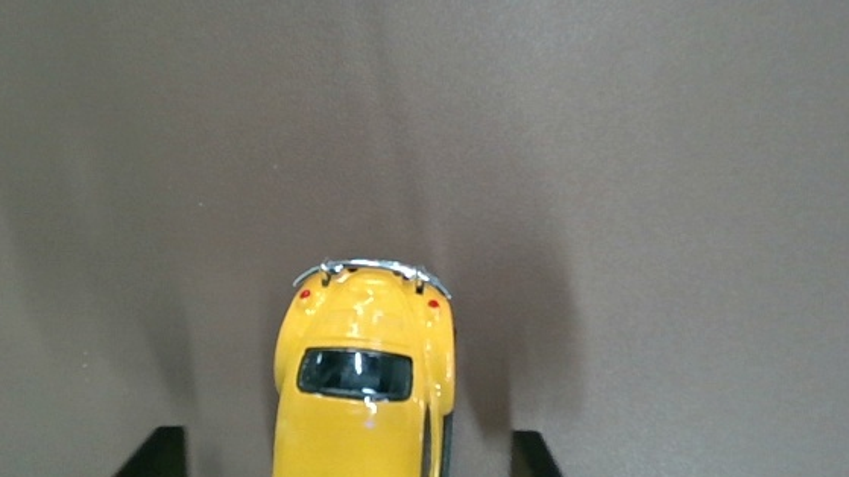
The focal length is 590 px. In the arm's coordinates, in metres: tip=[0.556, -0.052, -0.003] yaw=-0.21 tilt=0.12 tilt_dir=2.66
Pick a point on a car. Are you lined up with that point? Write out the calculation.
Car: at (359, 459)
Where the gripper would land: (353, 447)
Offset right in the picture ≈ 0.009 m
Offset up in the picture ≈ 0.015 m, after correcting for the viewing angle (in raw pixels, the point is below the landing spot)
Picture right, in the arm's axes = (cos(yaw), sin(yaw)) = (cos(-0.21), sin(-0.21)) = (0.978, -0.208)
Picture up, in the arm's axes = (-sin(yaw), cos(yaw)) = (0.208, 0.978)
Move = offset right · picture right + offset up · picture up = 0.009 · (0.978, -0.208) + 0.015 · (0.208, 0.978) = (0.012, 0.013) m
Target = tip + move = (0.556, -0.052) + (0.012, 0.013) = (0.568, -0.039) m
Length of the move = √(0.012² + 0.013²) = 0.018 m
Lined up (within 0.02 m)? 0.018 < 0.02, so yes
